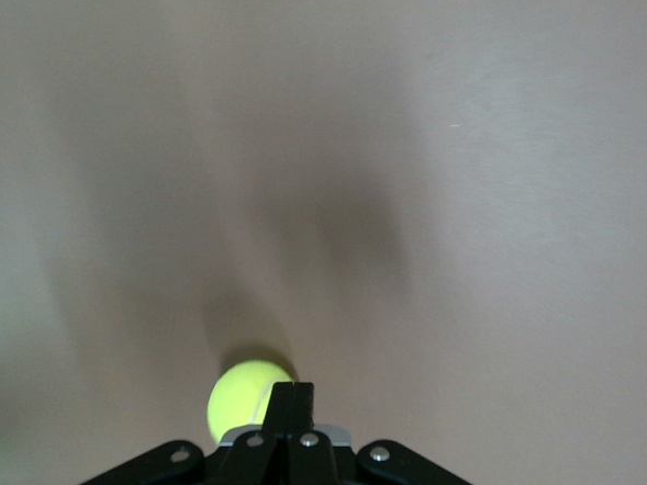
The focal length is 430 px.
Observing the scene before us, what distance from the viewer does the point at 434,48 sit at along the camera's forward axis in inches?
10.00

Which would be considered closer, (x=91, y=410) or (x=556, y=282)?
(x=556, y=282)

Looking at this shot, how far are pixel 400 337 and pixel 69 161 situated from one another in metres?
0.284

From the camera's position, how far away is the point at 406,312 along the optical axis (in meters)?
0.291

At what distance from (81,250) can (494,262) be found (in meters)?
0.314

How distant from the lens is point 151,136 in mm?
307

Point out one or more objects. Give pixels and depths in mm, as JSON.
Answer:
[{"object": "ball", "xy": [240, 394], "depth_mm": 283}]

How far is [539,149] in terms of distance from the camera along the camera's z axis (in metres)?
0.252

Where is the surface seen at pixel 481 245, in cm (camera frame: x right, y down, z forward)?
(10.1, 0.2, 27.1)

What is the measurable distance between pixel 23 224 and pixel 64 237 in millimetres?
41

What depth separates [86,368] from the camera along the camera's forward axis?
367 mm

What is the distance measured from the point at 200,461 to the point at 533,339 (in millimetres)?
237

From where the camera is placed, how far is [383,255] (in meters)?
0.287

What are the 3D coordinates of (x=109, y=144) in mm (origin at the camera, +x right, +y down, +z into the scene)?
(-161, -74, 317)

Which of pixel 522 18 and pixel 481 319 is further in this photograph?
pixel 481 319

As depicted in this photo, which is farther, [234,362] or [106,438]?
[106,438]

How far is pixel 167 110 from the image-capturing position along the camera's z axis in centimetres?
30.0

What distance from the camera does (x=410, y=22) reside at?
0.254 metres
